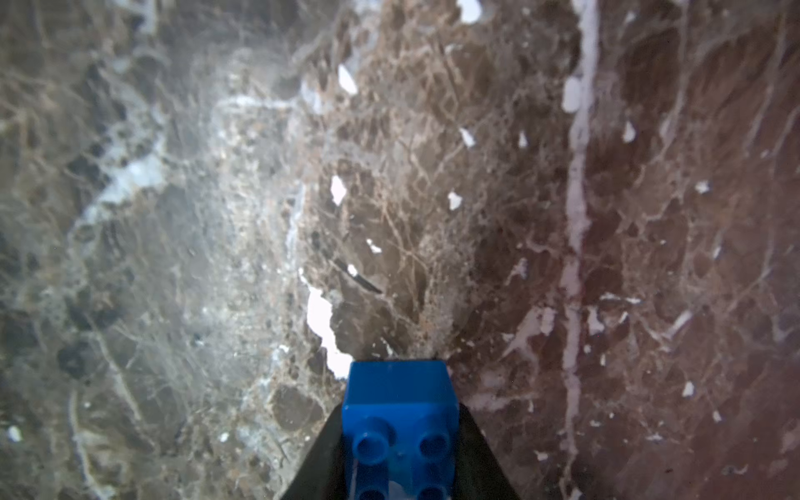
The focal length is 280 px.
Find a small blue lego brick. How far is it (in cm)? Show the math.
Pixel: (401, 401)
Endpoints: (342, 430), (457, 430)
Size in pixels = 457 − 342 = 115 px
Physical size ≈ 3.2 cm
Distance from the camera = focal length × physical size / size in pixels = 280 × 3.2 / 115 = 7.8 cm
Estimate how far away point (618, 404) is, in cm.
10.5
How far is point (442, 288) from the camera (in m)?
0.089
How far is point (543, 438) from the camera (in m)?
0.107
